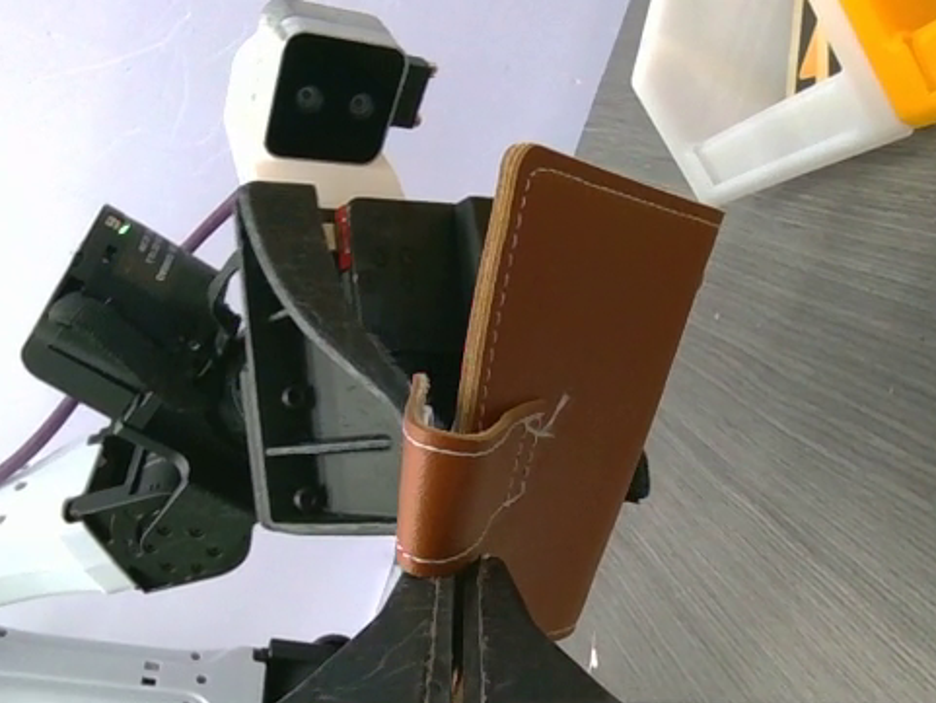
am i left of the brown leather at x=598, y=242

Yes.

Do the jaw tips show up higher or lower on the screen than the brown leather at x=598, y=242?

Lower.

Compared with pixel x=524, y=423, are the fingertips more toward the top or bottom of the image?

Bottom.

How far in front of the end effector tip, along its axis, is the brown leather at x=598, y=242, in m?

0.028

